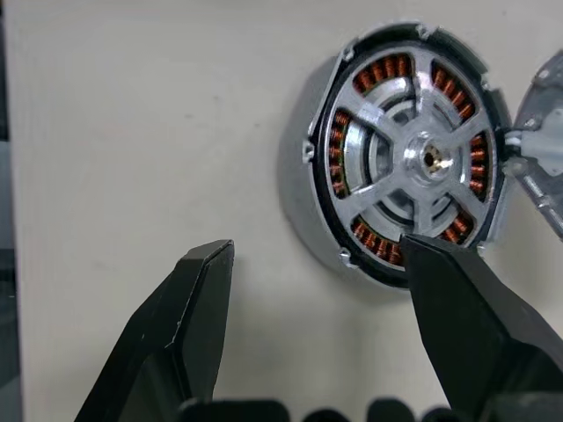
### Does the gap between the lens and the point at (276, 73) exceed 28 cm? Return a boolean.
false

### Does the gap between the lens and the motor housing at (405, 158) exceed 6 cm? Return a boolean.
true

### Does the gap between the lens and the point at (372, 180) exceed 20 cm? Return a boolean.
false

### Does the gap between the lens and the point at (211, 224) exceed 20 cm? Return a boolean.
false

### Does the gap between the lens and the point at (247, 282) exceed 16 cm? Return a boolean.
false

